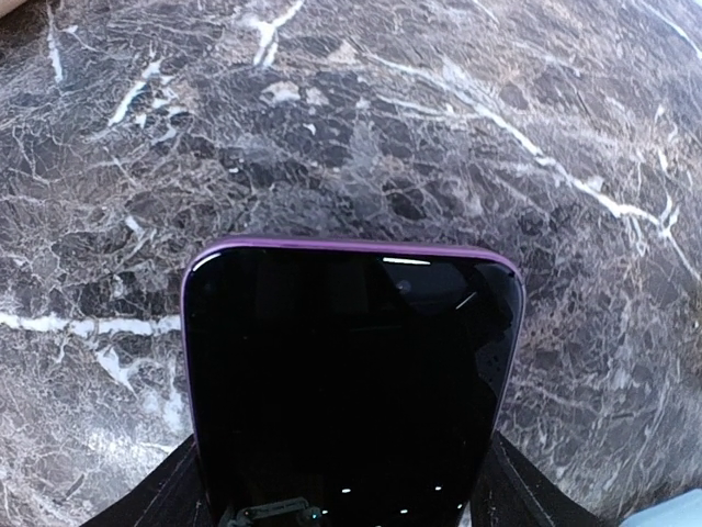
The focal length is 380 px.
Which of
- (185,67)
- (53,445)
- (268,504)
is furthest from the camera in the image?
(185,67)

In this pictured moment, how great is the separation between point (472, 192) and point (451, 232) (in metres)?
0.02

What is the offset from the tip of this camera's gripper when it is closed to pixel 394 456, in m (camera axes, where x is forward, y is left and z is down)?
(-0.007, -0.013, -0.003)

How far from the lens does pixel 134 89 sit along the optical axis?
14.3cm

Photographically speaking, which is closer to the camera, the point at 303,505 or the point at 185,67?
the point at 303,505

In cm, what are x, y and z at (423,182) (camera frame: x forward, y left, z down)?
(14.5, -3.3, -3.3)

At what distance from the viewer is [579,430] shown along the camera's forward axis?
131 millimetres

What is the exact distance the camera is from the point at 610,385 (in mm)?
136

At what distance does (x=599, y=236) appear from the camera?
149 mm

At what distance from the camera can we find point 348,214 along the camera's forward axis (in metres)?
0.14

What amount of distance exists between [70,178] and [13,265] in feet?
0.16

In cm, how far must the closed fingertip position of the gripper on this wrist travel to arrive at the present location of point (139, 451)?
8.2

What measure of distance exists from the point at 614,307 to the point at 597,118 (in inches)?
4.10

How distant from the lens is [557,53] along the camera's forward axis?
0.17 meters

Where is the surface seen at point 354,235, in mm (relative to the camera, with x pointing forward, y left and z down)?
(138, -5, -11)

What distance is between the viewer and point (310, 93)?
0.15 m

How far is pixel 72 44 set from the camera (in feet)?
0.48

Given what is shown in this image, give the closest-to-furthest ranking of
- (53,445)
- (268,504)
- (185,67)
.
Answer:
(268,504) < (53,445) < (185,67)

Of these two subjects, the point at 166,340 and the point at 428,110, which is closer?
the point at 166,340

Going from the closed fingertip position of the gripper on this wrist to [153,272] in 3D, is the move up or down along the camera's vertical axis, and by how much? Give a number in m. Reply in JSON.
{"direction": "up", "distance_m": 0.049}

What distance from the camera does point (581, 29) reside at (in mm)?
180

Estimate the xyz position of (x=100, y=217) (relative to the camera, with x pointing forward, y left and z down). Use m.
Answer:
(0.131, 0.098, -0.019)

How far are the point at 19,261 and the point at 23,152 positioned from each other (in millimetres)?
56

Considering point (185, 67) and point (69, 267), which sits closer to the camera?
point (69, 267)

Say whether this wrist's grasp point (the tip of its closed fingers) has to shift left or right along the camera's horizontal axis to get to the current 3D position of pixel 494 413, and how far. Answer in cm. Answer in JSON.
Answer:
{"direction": "right", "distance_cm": 3.8}

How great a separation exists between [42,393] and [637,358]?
270 millimetres

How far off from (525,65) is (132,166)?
7.83 inches
